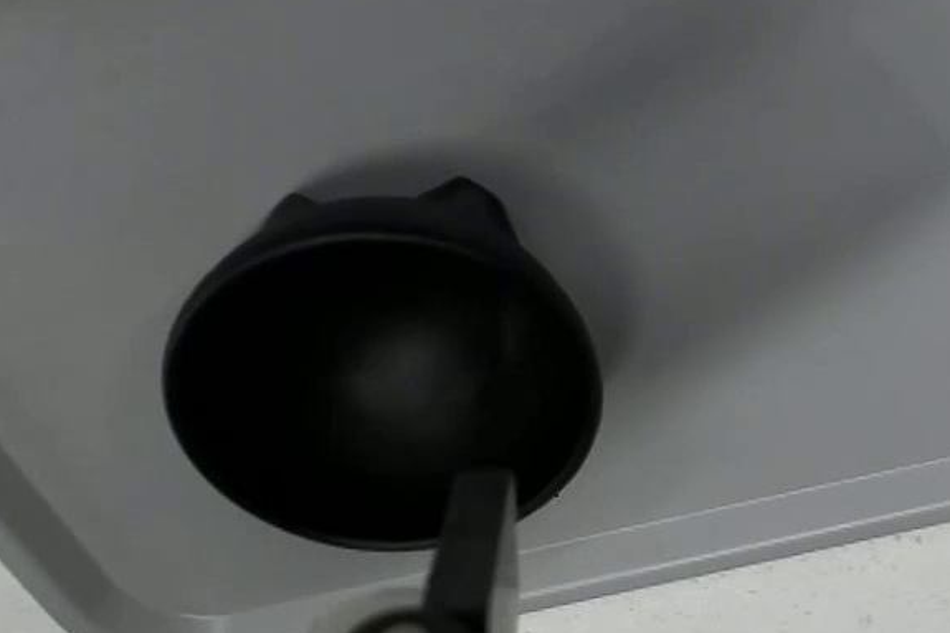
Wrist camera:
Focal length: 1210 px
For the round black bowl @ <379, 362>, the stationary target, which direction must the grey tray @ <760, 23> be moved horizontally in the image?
Left.
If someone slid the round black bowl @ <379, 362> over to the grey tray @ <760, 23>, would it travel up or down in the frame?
Up.
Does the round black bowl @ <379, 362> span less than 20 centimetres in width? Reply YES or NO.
YES.
